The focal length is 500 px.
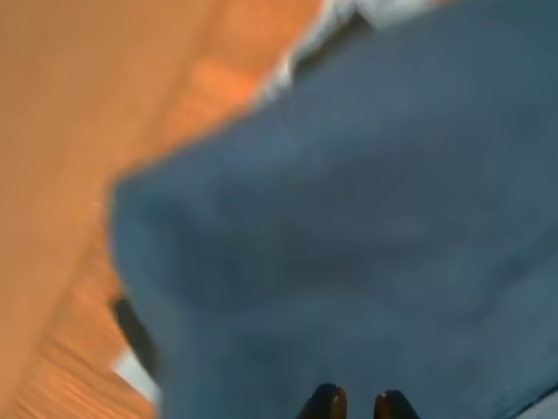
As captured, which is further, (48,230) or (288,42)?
(48,230)

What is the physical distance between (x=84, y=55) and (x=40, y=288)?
200 mm

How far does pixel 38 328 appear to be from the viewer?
0.449 m

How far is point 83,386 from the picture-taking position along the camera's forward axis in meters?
0.425

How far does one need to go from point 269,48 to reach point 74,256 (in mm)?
238

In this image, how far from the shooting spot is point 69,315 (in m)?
0.441

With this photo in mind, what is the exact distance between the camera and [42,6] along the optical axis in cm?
46.5

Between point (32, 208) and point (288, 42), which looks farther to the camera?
point (32, 208)

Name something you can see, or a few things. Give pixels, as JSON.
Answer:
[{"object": "shirt", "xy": [453, 233]}]

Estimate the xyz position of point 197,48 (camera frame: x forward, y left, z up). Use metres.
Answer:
(0.439, 0.065, 0.135)

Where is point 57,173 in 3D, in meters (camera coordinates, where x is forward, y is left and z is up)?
(0.456, 0.183, 0.029)

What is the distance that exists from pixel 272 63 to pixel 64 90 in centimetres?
18.3

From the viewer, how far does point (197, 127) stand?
424 mm

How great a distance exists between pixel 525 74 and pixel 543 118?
2.9 cm

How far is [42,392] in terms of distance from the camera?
1.438 ft

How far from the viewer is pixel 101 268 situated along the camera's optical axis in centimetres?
43.6

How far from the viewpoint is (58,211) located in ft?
1.486
